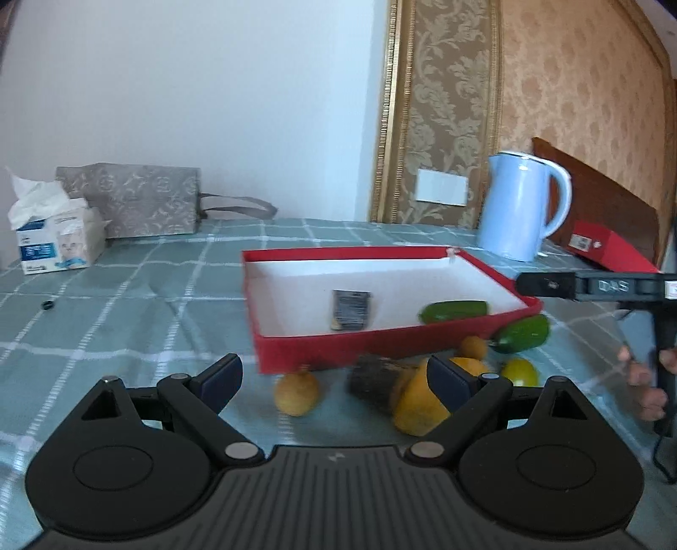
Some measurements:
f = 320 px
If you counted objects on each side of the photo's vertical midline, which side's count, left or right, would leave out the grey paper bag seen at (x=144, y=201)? Right.
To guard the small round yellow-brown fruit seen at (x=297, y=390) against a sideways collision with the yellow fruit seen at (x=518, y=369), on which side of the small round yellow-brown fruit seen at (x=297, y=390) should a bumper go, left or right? Right.
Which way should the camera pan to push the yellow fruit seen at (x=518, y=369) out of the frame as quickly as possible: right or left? Left.
